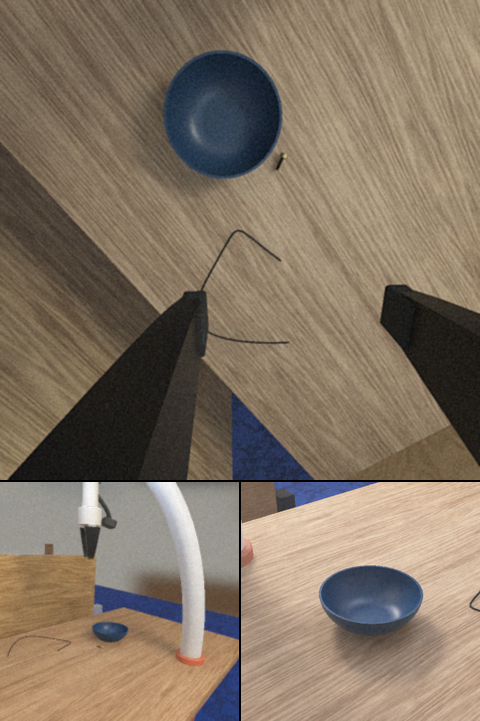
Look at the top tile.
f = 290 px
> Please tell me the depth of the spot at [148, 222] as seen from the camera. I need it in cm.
39.5
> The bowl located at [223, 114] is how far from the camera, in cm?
35.4
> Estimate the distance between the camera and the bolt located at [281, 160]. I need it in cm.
36.9
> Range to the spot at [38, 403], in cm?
44.3
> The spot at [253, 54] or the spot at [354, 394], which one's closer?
spot at [253, 54]
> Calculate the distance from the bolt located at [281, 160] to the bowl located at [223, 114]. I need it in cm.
9.3
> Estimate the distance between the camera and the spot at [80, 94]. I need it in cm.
34.6
